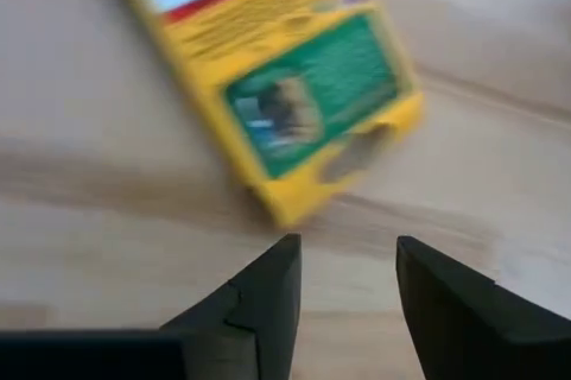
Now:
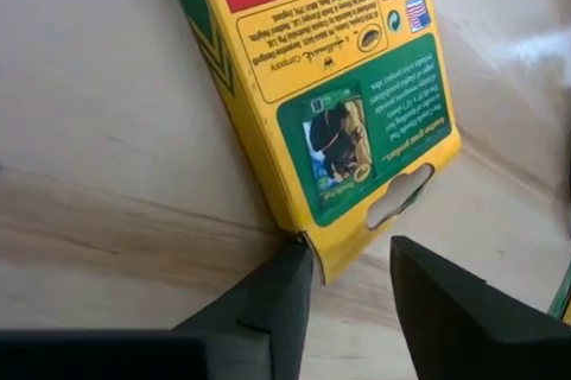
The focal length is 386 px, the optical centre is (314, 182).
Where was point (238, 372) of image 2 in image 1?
on the gripper
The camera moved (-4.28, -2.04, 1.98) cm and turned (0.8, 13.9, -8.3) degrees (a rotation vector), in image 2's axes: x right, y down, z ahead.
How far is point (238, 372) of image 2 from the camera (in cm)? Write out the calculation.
Match in image 1: it moves with the camera, so can't triangulate
Depth ≈ 4.5 cm
